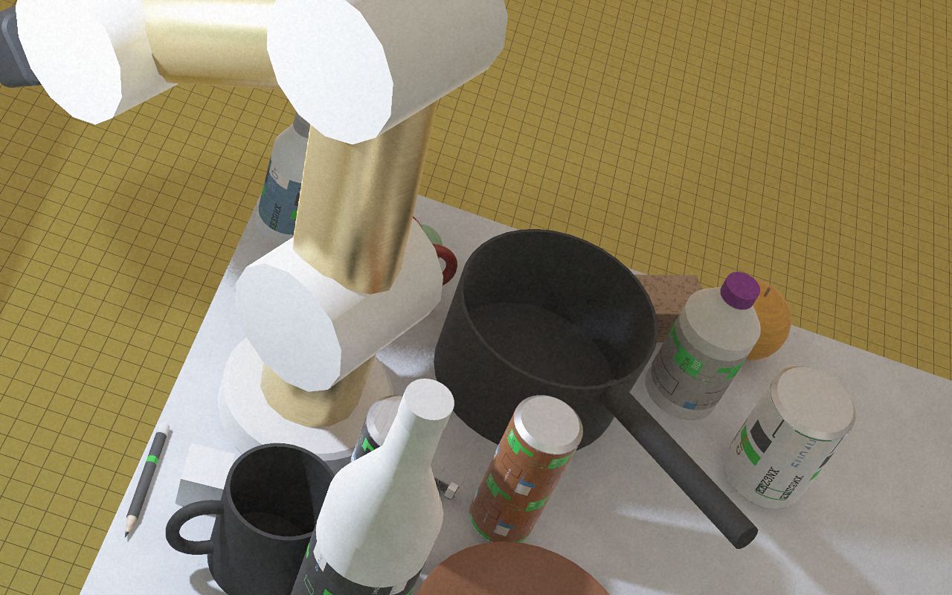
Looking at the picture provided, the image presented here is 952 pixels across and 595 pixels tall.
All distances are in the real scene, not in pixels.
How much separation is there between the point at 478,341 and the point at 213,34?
35.4 centimetres

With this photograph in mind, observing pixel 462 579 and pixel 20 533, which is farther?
pixel 20 533

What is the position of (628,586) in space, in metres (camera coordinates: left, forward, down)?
(-0.121, 1.242, 0.228)

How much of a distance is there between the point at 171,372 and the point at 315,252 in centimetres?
97.0

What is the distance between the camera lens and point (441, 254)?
1331 mm

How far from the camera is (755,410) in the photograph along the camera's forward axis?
1300 millimetres

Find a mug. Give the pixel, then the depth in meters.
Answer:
(269, 503), 1.183 meters

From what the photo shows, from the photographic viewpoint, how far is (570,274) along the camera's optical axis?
1.37 m

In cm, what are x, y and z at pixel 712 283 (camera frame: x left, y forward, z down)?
(-35.8, 238.6, -2.1)

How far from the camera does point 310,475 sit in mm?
1144

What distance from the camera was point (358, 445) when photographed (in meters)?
1.13

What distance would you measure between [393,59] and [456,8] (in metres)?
0.06

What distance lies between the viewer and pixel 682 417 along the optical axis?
137.0 centimetres

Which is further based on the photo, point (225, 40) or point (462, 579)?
point (462, 579)

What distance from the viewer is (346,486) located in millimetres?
982

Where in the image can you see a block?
(204, 474)

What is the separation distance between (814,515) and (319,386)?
46.8 centimetres

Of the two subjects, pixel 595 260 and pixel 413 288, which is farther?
pixel 595 260

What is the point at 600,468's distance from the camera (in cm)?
131.2
